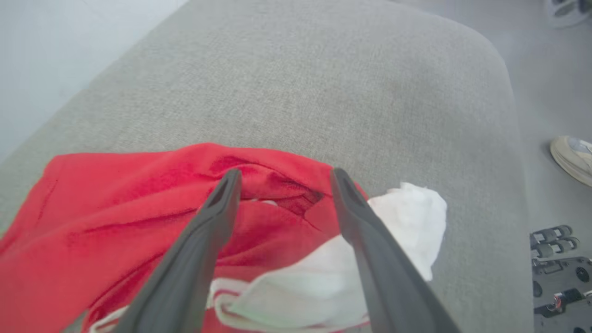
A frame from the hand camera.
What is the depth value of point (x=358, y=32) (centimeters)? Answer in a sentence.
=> The depth of point (x=358, y=32) is 30.5 cm.
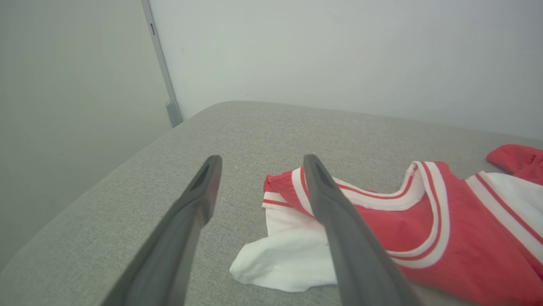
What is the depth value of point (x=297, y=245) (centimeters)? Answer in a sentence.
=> The depth of point (x=297, y=245) is 17.4 cm.
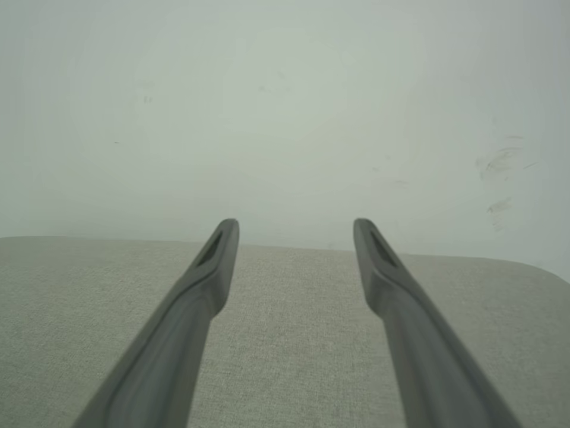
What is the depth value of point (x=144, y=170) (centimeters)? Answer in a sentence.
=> The depth of point (x=144, y=170) is 69.8 cm.
